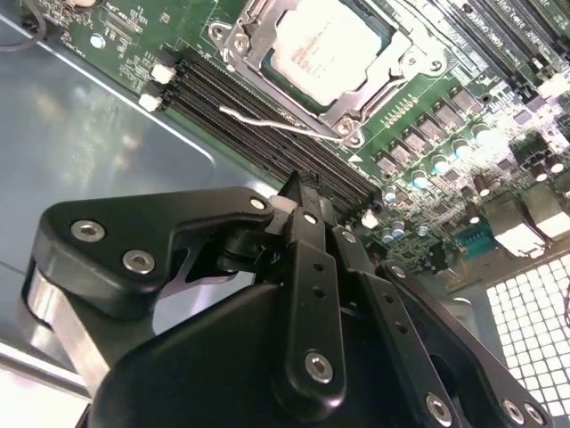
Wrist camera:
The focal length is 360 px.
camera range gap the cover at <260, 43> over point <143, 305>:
0.103 m
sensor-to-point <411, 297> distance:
0.106 m
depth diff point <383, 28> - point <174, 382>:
0.103 m
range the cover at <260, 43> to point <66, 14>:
0.107 m
